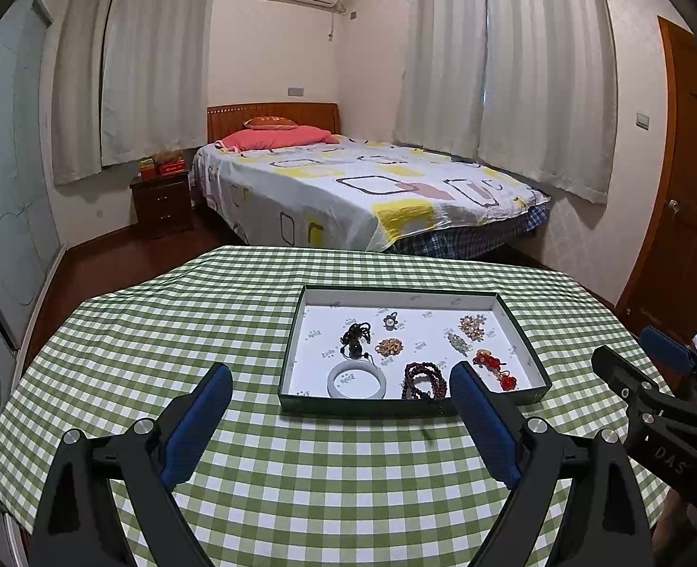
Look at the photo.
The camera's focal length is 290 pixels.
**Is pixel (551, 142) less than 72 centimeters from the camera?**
no

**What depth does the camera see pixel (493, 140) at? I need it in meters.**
Depth: 1.557 meters.

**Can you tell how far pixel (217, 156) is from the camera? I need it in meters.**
Its depth is about 1.612 meters.

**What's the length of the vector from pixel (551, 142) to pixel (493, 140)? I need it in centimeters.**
It's about 42.2 centimeters.

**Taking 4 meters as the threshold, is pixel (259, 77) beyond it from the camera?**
no

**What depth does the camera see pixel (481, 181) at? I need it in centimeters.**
Maybe 126.4 centimeters.

